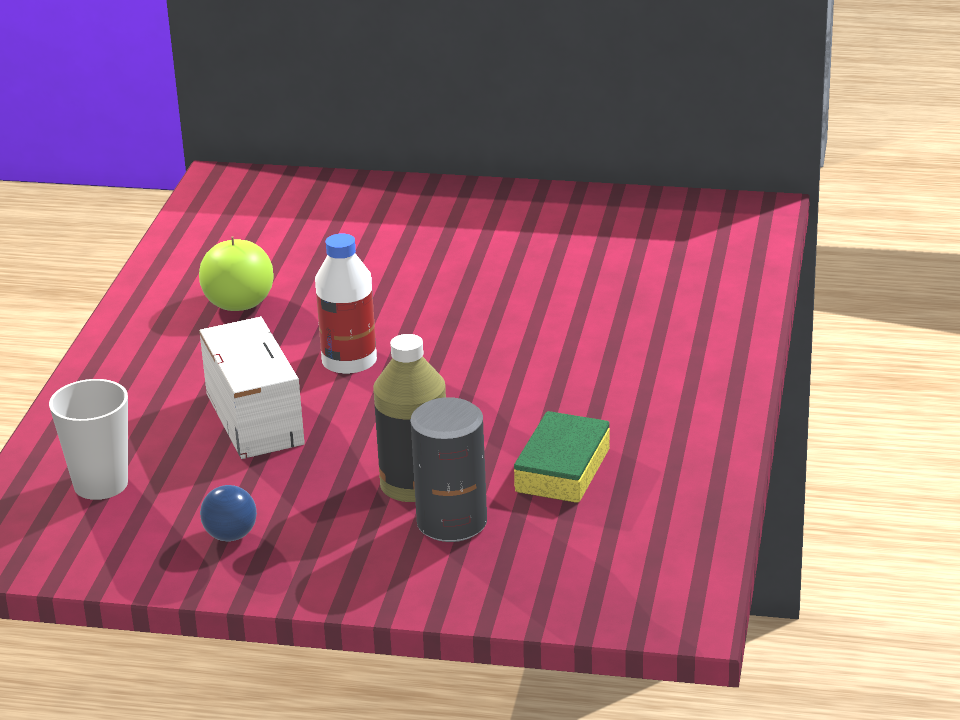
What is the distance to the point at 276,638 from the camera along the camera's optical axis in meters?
2.04

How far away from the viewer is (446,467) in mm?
2074

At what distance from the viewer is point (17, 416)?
351.5 cm

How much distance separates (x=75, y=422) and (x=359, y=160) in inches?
29.31

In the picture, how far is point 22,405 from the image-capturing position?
11.619ft

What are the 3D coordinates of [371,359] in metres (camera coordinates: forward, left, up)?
(2.391, 0.113, 0.001)

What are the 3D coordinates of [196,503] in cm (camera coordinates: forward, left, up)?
(219.1, 27.1, -13.7)

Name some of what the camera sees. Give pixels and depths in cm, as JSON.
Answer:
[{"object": "cup", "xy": [93, 435], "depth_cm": 215.4}, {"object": "bottle", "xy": [397, 411], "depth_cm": 212.8}]

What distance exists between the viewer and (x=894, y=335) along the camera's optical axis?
3628mm

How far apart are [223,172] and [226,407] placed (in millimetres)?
601

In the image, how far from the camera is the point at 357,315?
235.2 cm

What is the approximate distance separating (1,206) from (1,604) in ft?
7.03

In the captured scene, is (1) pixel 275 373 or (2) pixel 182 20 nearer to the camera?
(1) pixel 275 373

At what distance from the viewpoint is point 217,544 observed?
2132 millimetres

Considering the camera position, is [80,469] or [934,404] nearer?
[80,469]

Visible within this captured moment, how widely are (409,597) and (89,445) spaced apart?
35.0 cm

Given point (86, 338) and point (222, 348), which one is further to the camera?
point (86, 338)

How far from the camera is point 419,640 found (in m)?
2.01
